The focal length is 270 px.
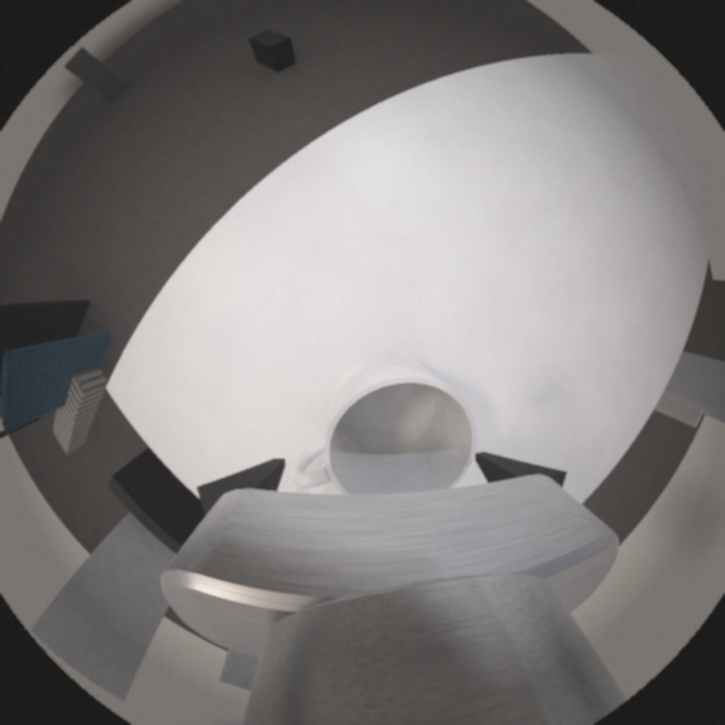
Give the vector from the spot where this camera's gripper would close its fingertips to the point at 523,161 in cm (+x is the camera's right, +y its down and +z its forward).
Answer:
(15.1, -25.6, 4.2)

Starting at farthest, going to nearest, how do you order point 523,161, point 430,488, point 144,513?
point 144,513 > point 523,161 > point 430,488

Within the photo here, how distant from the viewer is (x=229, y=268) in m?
0.19

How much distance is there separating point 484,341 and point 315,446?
164 mm

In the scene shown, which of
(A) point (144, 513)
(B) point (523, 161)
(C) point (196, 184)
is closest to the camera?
(B) point (523, 161)

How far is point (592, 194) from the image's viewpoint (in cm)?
18.5

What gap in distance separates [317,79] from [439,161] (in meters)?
1.57

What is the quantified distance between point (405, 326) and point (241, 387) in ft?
0.48

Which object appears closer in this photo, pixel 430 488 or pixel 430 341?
pixel 430 488

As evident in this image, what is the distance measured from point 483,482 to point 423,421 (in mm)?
107

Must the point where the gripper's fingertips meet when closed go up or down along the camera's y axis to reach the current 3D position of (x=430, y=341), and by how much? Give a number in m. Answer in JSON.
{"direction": "up", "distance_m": 0.071}

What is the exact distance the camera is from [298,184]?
7.09 inches

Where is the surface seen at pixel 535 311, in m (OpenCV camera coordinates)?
(0.160, -0.047, 0.208)

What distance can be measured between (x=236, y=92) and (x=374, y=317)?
71.04 inches

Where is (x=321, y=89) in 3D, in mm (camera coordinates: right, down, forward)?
(-218, -1456, 881)

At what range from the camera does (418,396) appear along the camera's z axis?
0.699ft

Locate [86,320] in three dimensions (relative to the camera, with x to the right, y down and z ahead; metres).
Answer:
(-1.771, -0.270, 1.035)

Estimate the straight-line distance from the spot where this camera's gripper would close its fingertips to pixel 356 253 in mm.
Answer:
150

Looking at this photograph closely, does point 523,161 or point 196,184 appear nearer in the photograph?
point 523,161

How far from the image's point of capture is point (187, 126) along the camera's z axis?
33.93 inches

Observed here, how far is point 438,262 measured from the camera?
0.648 ft

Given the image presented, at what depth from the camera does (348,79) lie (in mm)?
869

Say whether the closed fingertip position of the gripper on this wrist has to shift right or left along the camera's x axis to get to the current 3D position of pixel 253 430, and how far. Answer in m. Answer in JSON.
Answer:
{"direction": "left", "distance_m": 0.107}

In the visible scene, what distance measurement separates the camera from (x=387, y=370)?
0.15 m

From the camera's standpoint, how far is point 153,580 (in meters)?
0.73

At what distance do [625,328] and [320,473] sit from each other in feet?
1.24

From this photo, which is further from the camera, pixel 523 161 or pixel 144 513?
pixel 144 513
